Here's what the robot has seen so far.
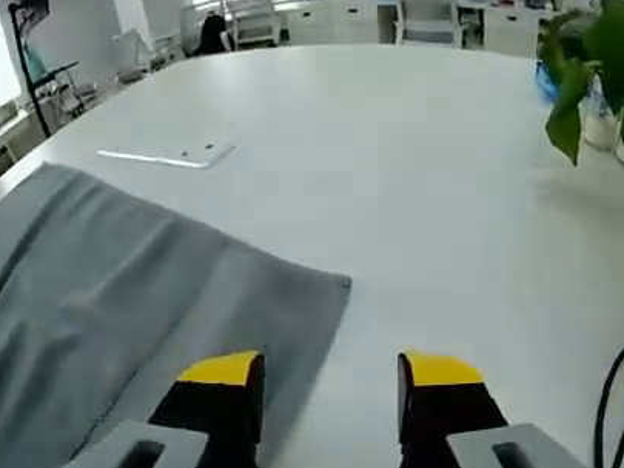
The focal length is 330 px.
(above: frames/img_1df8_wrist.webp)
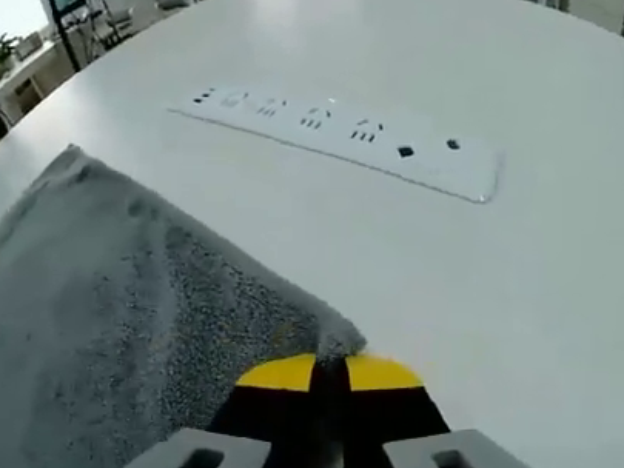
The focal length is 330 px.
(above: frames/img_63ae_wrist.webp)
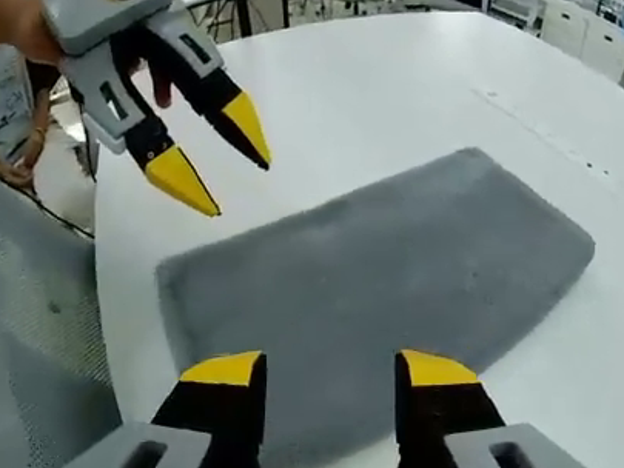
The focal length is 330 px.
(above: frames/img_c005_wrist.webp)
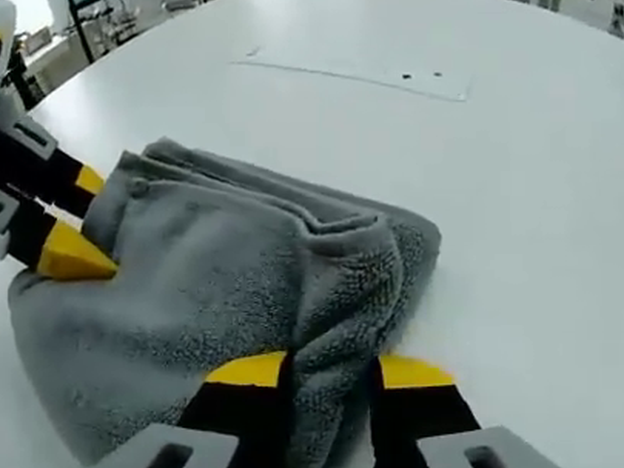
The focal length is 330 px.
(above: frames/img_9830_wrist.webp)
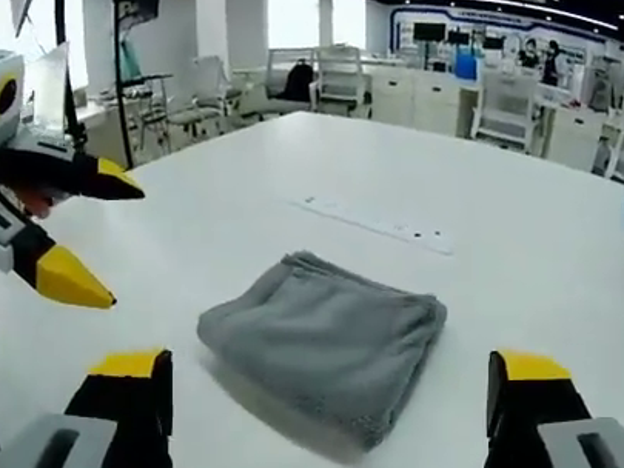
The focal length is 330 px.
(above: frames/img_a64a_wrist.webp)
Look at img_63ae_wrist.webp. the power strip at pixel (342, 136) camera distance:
213 mm
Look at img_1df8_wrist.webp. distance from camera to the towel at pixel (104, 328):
203 mm
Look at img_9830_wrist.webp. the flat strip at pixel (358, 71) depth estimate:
295 mm
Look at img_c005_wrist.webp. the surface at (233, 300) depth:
251 mm
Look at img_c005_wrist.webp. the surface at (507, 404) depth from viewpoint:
180 mm
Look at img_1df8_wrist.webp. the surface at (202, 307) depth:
211 mm
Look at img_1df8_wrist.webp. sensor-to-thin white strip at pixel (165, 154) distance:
400 mm
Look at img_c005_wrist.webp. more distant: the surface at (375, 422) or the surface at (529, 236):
the surface at (529, 236)
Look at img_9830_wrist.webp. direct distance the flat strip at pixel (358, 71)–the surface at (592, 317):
291 mm
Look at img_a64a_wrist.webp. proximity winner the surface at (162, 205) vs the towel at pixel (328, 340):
the towel at pixel (328, 340)
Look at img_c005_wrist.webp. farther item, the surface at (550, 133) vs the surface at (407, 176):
the surface at (550, 133)
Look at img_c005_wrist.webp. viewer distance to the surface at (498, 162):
337 mm
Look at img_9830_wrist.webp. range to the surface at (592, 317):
121 mm
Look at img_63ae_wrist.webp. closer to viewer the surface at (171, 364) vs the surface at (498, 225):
the surface at (171, 364)
